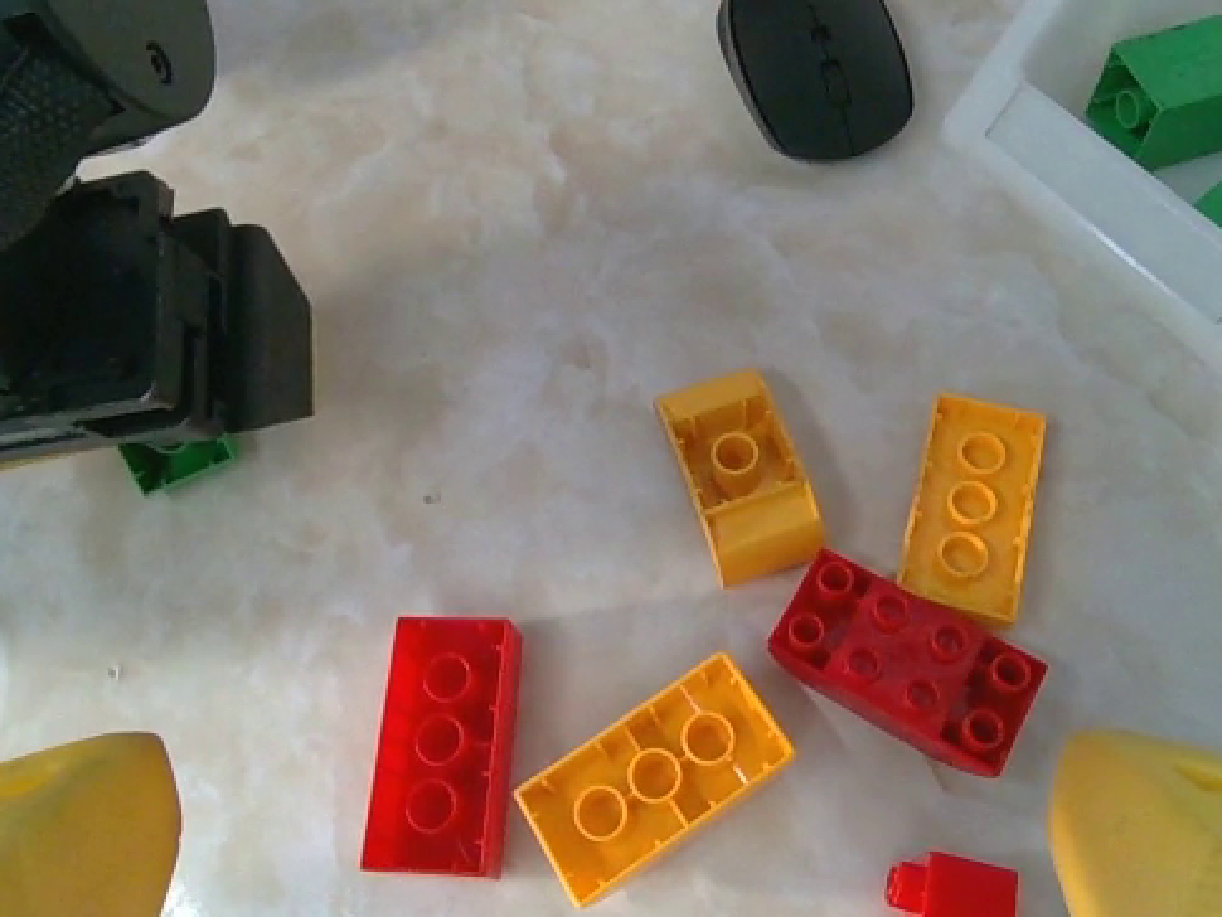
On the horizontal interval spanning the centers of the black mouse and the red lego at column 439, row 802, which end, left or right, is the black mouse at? right
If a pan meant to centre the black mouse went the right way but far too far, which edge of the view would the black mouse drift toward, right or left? left
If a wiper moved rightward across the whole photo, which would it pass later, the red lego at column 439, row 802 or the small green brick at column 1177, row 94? the small green brick
